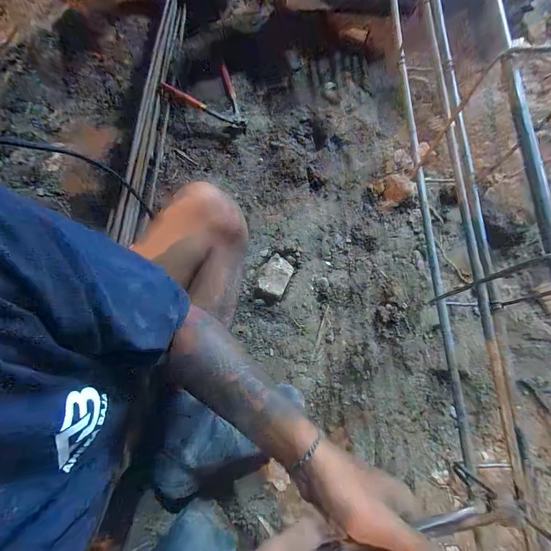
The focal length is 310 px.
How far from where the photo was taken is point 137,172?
70.9 cm

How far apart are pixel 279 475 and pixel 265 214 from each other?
49.3 cm

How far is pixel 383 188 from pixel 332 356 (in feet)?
1.200

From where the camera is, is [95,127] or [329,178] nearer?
[329,178]

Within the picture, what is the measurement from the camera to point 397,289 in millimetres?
597

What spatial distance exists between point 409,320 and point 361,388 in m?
0.156

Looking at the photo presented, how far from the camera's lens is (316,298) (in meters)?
0.603

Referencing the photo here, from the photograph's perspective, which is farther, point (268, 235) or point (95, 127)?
point (95, 127)

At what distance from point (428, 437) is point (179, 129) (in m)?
0.833

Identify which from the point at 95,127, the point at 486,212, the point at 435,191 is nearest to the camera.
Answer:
the point at 486,212

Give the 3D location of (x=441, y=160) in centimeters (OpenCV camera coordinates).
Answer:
(37.8, -26.1, 69.5)

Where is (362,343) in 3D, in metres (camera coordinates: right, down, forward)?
(0.167, 0.130, 0.586)

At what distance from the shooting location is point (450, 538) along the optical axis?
49.7 centimetres

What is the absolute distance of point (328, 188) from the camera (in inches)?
26.21

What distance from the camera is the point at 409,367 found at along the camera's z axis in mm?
557

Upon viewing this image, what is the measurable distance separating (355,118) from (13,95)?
82.1cm

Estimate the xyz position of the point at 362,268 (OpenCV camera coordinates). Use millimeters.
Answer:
(173, -14, 606)

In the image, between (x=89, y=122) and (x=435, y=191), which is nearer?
(x=435, y=191)

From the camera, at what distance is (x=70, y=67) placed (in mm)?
766

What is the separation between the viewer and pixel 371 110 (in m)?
0.691

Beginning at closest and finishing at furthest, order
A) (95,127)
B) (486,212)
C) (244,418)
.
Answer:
(244,418)
(486,212)
(95,127)

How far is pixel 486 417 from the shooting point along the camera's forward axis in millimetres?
537

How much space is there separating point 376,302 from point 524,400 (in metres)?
0.314
